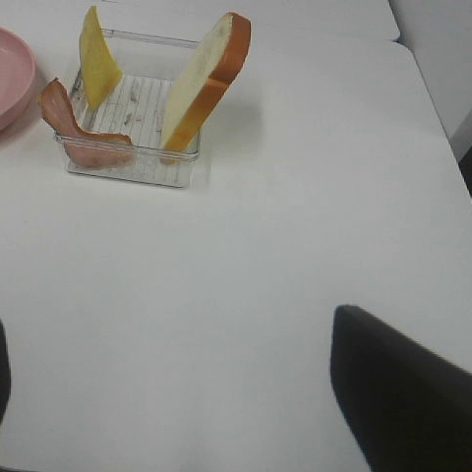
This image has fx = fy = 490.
Q: Does the bread slice at (216, 61) appear on the right-hand side relative to the gripper?
[a] No
[b] Yes
A: [b]
Q: What advance is still needed to bring the fingertips level with the bread slice at (216, 61)?
[a] 33.6 centimetres
[b] 141.6 centimetres
[c] 69.0 centimetres
A: [a]
